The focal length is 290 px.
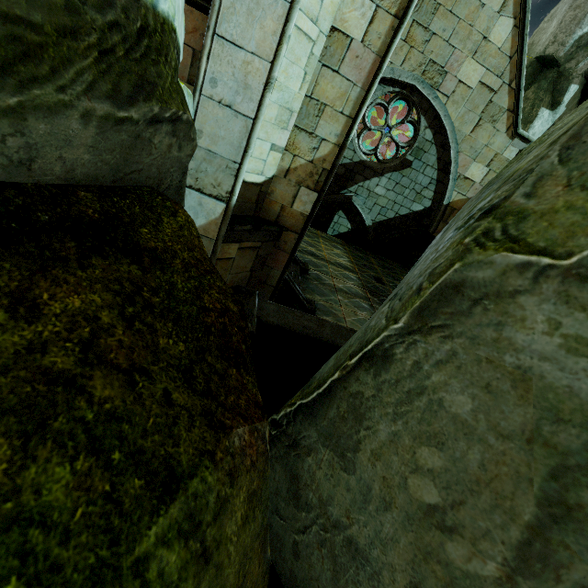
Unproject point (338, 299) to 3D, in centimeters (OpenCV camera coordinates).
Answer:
(142, 16, 937)

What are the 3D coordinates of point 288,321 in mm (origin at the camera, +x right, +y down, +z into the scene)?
(-113, 512, 5555)

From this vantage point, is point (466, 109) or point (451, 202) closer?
point (466, 109)

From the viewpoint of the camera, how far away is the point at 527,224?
0.76m

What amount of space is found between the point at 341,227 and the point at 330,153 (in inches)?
385

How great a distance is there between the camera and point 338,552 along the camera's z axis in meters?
1.08

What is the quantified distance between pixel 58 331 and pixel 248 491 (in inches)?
28.0

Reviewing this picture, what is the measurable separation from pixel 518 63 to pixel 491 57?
115 centimetres

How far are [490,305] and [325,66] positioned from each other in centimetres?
483

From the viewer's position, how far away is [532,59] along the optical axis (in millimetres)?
15602

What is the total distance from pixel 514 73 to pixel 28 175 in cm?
1634

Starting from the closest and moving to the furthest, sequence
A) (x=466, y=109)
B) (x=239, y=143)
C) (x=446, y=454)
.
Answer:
(x=446, y=454) < (x=239, y=143) < (x=466, y=109)

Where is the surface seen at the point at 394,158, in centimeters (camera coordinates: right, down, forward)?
(445, -600, 1302)

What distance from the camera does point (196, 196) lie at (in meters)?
3.96

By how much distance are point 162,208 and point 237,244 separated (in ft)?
12.3

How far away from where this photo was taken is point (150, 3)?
3.49 ft

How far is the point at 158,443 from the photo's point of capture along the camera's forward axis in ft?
2.31

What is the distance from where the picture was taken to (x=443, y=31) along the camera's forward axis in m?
10.7

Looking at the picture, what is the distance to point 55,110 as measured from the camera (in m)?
0.84

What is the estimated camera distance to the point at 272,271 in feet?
19.8

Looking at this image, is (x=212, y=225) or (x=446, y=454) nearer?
(x=446, y=454)

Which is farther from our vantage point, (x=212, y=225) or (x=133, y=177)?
(x=212, y=225)

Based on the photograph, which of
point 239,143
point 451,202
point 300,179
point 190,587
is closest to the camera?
point 190,587
